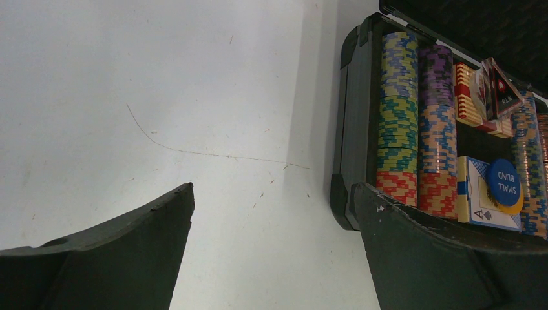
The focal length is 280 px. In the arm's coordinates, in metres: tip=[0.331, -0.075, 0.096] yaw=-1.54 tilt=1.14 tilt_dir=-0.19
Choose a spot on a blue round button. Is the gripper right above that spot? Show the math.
Blue round button: pixel (503, 177)
Going straight down, the gripper lands at: (228, 200)
Gap right in the picture ~ 0.266 m
Gap up in the picture ~ 0.023 m
Picture right, in the arm's axes = (cos(yaw), sin(yaw)) = (cos(-1.54), sin(-1.54)) = (0.031, -1.000)
Picture up, in the arm's axes = (-sin(yaw), cos(yaw)) = (1.000, 0.031)
Move = gap right * picture right + gap up * picture up = 0.266 * (0.031, -1.000) + 0.023 * (1.000, 0.031) = (0.031, -0.265) m
Target = tip + move = (0.331, -0.075) + (0.031, -0.265) = (0.362, -0.340) m
Distance to move = sqrt(0.031**2 + (-0.265)**2) = 0.267 m
Lined up (within 0.02 m)? 0.267 >= 0.02, so no
